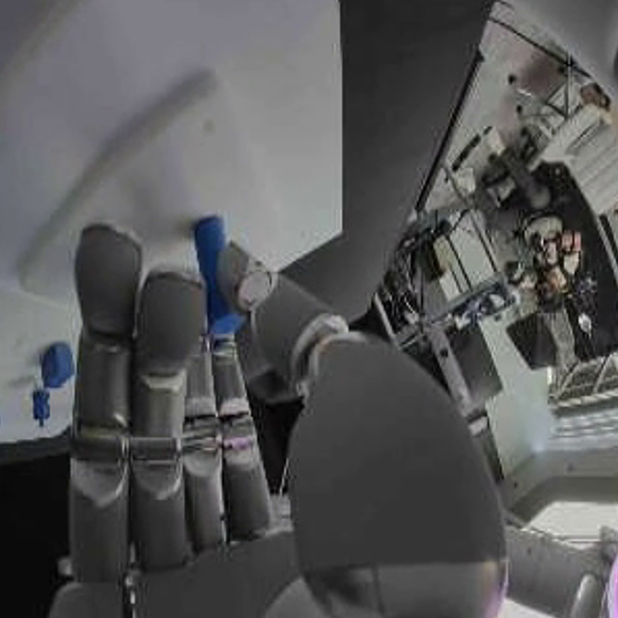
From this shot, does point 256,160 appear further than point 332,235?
No

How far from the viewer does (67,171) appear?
0.246 feet

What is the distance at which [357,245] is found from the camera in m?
0.293

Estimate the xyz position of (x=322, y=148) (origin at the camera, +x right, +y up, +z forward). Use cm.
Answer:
(0.9, 7.2, 15.0)

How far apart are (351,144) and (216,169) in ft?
0.264

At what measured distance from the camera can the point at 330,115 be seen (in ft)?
0.431

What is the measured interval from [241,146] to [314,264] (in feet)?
0.552

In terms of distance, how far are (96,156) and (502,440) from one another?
4228mm

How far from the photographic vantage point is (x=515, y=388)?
305.4 centimetres

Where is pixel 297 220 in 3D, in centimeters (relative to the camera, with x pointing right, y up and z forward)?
(-0.7, 5.0, 19.9)

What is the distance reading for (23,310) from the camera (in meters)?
0.100

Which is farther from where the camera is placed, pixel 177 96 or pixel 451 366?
pixel 451 366

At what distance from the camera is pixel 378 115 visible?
5.76 inches

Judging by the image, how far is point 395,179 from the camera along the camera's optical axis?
212mm

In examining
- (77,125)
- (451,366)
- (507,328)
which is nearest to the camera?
(77,125)

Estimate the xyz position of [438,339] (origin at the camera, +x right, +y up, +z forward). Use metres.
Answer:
(0.591, -0.092, 1.212)

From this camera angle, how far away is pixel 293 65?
3.92 inches

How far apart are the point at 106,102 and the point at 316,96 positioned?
86mm

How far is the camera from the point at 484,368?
1244 millimetres

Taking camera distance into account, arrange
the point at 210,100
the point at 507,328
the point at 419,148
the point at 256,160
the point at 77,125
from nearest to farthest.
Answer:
the point at 77,125
the point at 210,100
the point at 256,160
the point at 419,148
the point at 507,328

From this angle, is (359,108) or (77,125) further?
(359,108)

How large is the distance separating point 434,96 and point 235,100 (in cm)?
12.0

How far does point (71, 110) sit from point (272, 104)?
77mm
